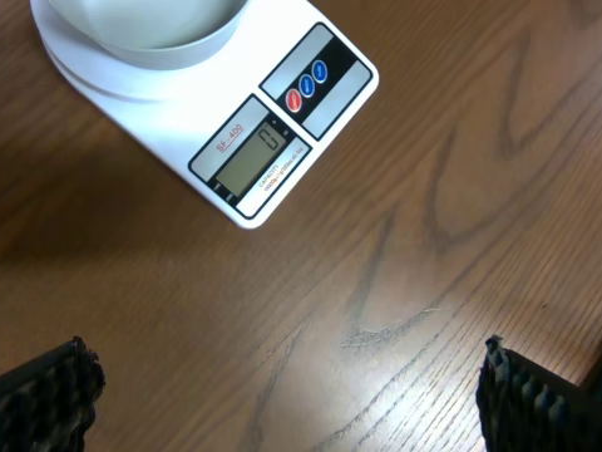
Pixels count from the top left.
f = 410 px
**depth from camera for the grey display located at [258, 151]
No need to be exact.**
The depth is 27 cm.

**Determine whether the point at [484, 173] is positioned at a distance of less than 15 cm from the camera. Reply YES or NO.**
NO.

**How far into the scene is the point at [363, 222], counting from the camera? No need to be exact.**
Close to 30 cm.

**Tell me the distance from the viewpoint to the point at [53, 93]. No need to be exact.**
Approximately 27 cm.

**I'd like to know the distance between the grey display located at [258, 151] and the point at [368, 235]. No need to be exact.**
Roughly 10 cm.

**Say how far the point at [417, 373] is from the point at [281, 384]. No need to be exact.**
Estimated: 10 cm.

**The point at [450, 117]: more than 18 cm from the lens or not? Reply YES or NO.**
YES.

**Distance, the point at [363, 222] to the point at [53, 93]? No need to be exact.**
Approximately 23 cm.

